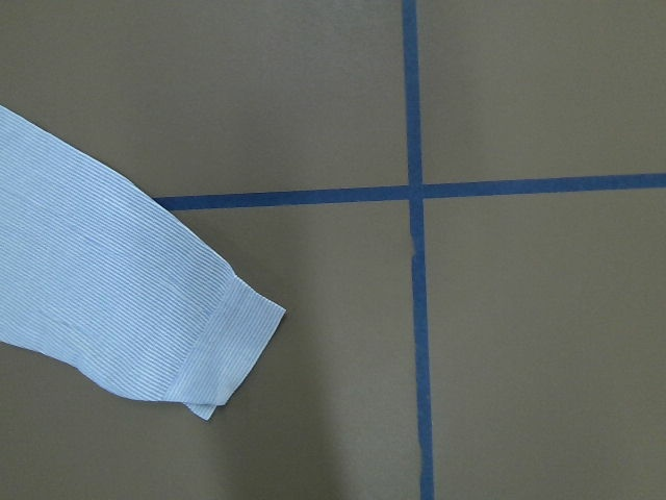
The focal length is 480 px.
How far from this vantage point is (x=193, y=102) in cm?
34.4

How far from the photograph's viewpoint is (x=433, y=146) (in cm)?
33.7

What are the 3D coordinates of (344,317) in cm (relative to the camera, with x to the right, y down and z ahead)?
(0.8, 4.9, 34.5)

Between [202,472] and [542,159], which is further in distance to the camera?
[202,472]

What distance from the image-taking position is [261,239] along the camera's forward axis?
1.136 feet

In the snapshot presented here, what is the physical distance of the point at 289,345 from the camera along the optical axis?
1.145 ft

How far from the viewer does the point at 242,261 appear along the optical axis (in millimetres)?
348

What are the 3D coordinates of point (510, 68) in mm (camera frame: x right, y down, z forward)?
(121, -124, 332)

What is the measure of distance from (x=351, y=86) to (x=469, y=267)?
15.2 cm

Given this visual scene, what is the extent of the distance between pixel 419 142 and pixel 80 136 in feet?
0.80

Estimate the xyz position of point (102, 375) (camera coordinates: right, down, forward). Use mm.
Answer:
(-167, 91, 345)

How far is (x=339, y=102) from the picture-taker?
33.9cm

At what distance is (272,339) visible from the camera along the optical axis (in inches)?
13.79

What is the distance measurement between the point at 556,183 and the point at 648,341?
128 mm

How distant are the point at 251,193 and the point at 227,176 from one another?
2.1cm

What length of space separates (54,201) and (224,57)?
162 millimetres

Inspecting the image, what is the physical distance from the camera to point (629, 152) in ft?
1.08

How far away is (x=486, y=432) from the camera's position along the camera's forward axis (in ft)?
1.13

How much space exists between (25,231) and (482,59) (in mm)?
351
